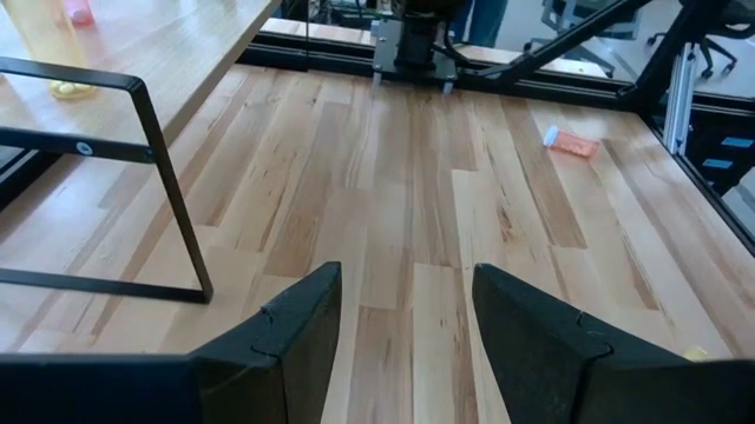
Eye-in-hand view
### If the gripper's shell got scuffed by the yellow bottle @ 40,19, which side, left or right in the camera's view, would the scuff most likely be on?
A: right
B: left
B

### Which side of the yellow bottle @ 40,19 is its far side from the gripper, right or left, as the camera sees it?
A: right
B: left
B

